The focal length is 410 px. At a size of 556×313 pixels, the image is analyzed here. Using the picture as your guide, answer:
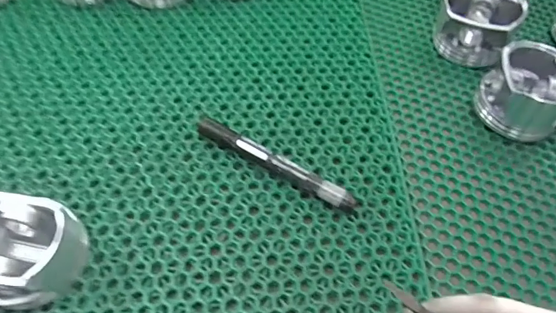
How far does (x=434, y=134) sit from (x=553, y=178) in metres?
0.108

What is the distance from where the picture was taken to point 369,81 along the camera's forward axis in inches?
15.71

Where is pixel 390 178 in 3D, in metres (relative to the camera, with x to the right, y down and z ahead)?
(0.094, 0.019, 0.339)

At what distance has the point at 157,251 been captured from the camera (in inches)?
12.08

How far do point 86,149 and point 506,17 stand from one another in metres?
0.403

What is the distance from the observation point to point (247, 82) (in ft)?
1.305

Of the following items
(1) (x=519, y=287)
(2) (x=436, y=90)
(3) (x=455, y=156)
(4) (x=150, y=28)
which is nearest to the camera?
(1) (x=519, y=287)

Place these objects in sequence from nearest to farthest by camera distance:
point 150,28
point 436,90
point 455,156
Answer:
1. point 455,156
2. point 436,90
3. point 150,28

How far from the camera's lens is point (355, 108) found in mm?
379

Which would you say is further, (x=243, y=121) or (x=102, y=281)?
(x=243, y=121)

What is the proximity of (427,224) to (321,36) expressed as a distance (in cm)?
22.2

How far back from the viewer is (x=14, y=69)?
1.325 ft

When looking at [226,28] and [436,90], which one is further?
[226,28]

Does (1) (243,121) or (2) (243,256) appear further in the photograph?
(1) (243,121)

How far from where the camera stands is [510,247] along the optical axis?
30.7cm

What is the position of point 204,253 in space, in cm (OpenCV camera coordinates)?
(-5.4, 7.2, 30.6)

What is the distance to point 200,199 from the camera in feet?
1.080

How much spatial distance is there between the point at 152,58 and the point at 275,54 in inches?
4.63

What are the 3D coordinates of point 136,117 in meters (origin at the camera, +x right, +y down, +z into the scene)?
(-0.122, -0.032, 0.375)

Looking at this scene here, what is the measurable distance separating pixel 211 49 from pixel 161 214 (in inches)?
7.08

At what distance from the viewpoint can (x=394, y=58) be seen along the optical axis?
1.379ft

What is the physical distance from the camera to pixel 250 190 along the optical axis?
33.3 cm

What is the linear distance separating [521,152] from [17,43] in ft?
1.562
